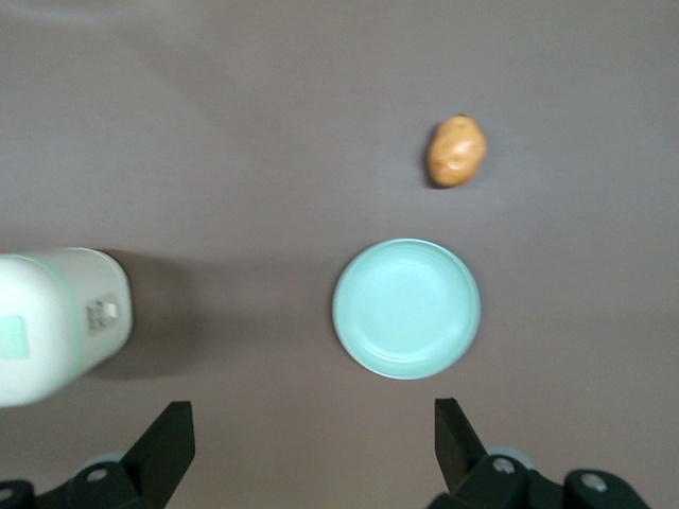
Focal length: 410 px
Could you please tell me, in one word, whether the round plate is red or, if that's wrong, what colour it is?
Turquoise
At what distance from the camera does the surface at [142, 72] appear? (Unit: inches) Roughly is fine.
22 inches.
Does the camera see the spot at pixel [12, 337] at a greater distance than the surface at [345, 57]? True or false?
False.
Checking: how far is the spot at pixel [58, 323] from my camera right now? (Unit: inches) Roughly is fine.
17 inches.
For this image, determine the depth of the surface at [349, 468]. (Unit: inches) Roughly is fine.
24 inches.
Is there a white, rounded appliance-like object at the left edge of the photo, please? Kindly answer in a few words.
Yes, there is one.
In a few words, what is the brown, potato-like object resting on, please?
A plain grey surface.
